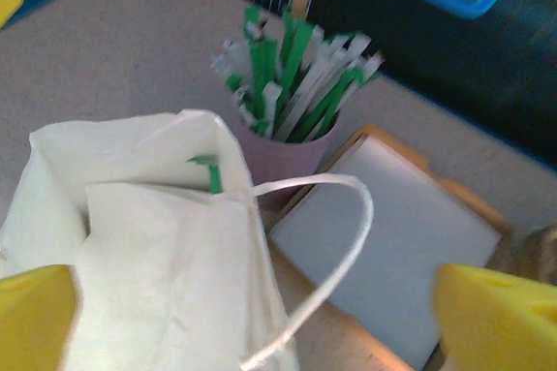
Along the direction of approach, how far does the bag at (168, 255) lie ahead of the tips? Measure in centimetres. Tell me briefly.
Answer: It's 15.7 centimeters.
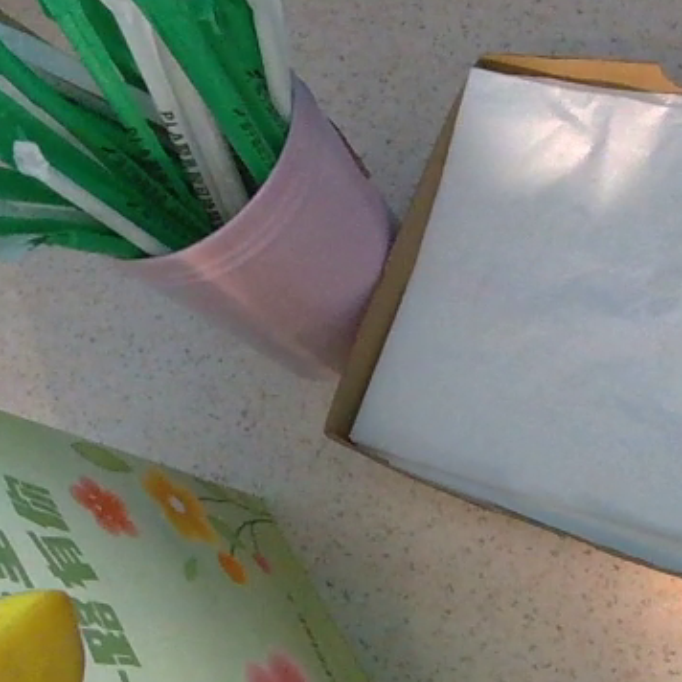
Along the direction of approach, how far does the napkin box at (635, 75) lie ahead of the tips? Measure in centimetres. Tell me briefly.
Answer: It's 31.2 centimeters.
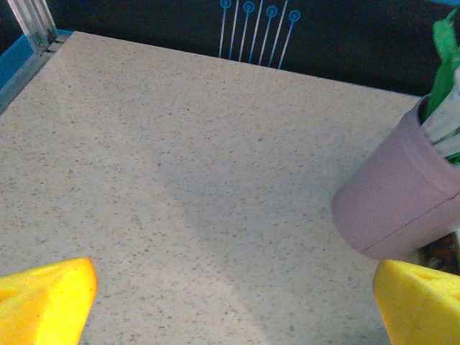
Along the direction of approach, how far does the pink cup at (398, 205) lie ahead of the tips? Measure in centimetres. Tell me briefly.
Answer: It's 14.0 centimeters.
